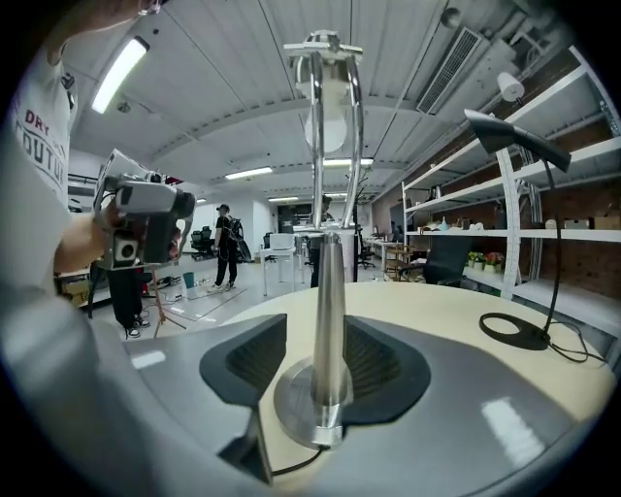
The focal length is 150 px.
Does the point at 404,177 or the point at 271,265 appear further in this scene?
the point at 271,265

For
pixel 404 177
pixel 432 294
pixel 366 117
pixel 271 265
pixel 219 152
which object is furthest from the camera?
pixel 271 265

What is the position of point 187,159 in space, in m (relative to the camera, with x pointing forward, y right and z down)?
(2.462, -2.895, -1.968)

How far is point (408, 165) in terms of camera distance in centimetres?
283.4

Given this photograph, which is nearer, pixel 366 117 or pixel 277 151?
pixel 366 117

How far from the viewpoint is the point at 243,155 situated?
2825 mm

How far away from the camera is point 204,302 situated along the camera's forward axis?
6.221 ft

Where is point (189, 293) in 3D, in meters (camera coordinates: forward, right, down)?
(2.115, -2.243, 0.886)

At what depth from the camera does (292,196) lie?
455.2 centimetres

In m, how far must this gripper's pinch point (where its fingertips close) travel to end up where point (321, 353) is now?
0.06

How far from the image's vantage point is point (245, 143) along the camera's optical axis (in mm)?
2373

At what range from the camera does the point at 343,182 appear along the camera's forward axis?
4.51 m

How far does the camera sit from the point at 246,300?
2084 mm

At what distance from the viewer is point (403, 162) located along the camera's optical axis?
10.174 ft

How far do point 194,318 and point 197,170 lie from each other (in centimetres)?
370.6

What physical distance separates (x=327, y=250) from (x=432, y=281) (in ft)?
5.34

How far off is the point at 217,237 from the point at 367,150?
11.541 ft

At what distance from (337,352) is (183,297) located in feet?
9.82

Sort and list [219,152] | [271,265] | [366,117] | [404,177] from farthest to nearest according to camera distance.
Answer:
1. [271,265]
2. [404,177]
3. [219,152]
4. [366,117]

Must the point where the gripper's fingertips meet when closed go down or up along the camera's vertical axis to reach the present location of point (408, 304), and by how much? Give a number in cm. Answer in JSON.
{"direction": "down", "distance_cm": 15.4}

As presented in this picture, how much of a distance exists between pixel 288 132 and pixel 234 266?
8.835ft

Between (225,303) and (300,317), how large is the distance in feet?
6.95

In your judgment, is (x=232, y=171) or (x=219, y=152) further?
(x=232, y=171)

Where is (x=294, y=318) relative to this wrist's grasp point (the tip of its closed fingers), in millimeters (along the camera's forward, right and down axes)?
(289, -47, 162)

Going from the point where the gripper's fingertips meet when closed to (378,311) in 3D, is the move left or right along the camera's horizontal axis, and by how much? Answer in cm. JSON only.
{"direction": "right", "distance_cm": 21.7}

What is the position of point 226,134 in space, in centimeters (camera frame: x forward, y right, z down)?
(200.2, -154.0, -196.4)

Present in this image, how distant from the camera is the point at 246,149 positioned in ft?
8.57
